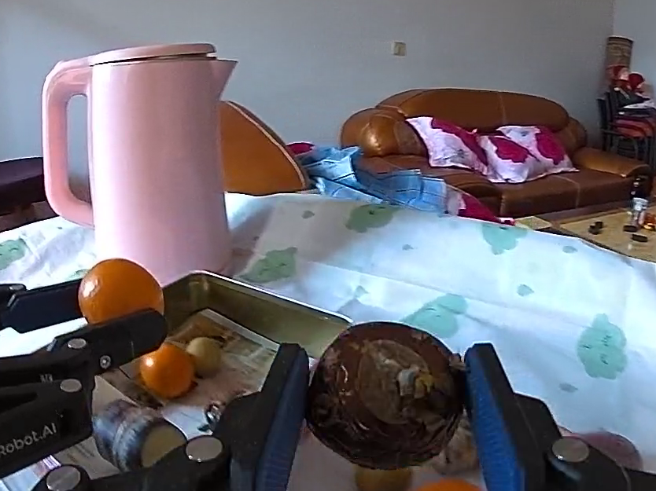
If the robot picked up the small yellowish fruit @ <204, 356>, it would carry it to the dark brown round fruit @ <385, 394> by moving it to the right in the frame.
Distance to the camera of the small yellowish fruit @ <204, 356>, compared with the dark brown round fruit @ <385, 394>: farther.
